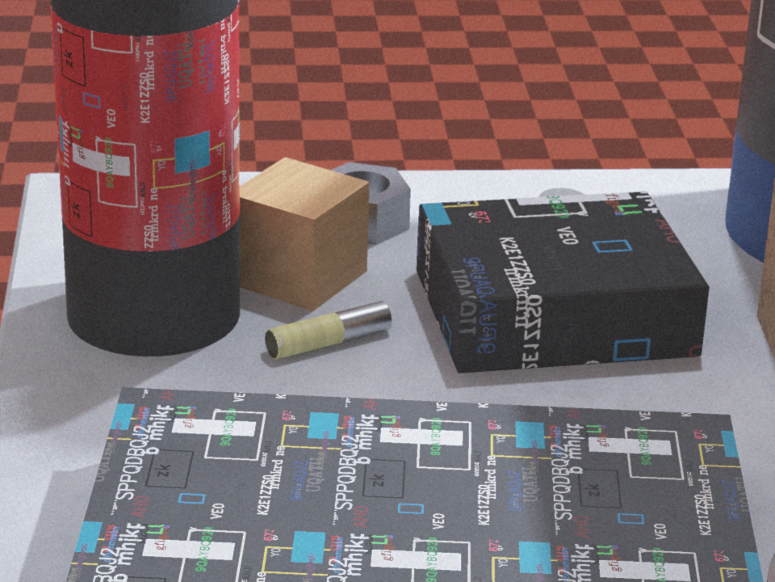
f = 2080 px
object width the box seen at (559, 281): 0.10 m
the cube seen at (302, 233) grip opening: 0.05 m
the battery seen at (328, 330) physical width: 0.01 m
the battery seen at (328, 330) actual length: 0.05 m
